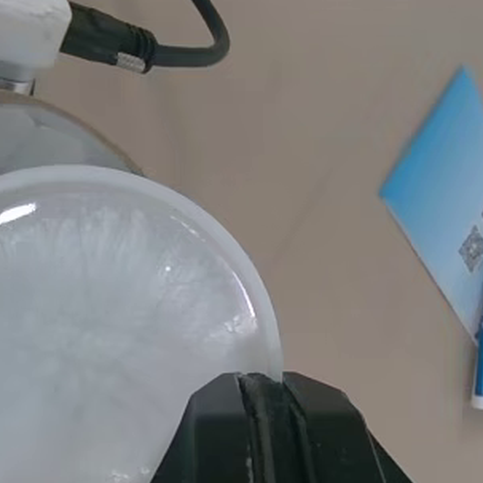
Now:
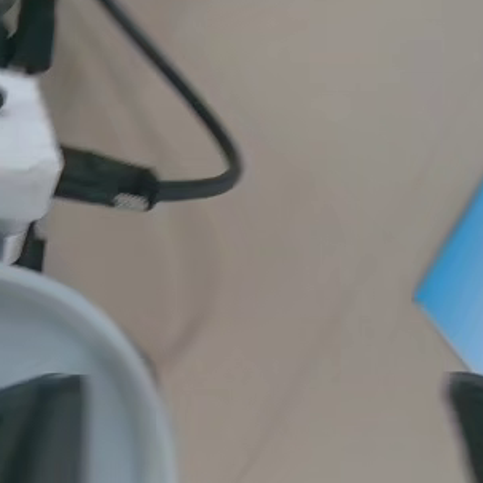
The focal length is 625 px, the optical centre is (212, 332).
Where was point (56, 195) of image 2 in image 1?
[62, 49]
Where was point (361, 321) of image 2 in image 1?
[328, 211]
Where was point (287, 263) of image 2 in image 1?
[262, 150]
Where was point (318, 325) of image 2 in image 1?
[288, 213]
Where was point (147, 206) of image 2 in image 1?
[144, 68]
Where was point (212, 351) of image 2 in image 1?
hidden
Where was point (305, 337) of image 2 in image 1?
[276, 223]
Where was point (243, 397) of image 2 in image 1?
hidden
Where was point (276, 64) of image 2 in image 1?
out of view
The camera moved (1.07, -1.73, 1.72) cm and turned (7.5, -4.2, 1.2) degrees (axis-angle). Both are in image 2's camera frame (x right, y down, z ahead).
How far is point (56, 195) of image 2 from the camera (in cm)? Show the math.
In image 1: (62, 49)
Lens distortion: small
Corrected for the turn = (62, 49) rotated by (-7.5, 4.2, -1.2) degrees = (111, 148)
Parallax in x = 111 − 56 = 55 px
Pixels from centre = 111 − 212 = -101 px
Depth = (focal length × move right − pixels from centre × move ahead) / parallax = (625 × 1.07 − (-101) × 1.72) / 55 = (668.75 − (-173.72)) / 55 = 842.47 / 55 = 15.3 cm
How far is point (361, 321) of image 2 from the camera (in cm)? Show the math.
In image 1: (328, 211)
Lens distortion: small
Corrected for the turn = (328, 211) rotated by (-7.5, 4.2, -1.2) degrees = (372, 290)
Parallax in y = 290 − 321 = -31 px
Pixels from centre = 290 − 332 = -42 px
Depth = (focal length × move down − pixels from centre × move ahead) / parallax = (625 × (-1.73) − (-42) × 1.72) / (-31) = (-1081.25 − (-72.24)) / (-31) = -1009.01 / (-31) = 32.5 cm
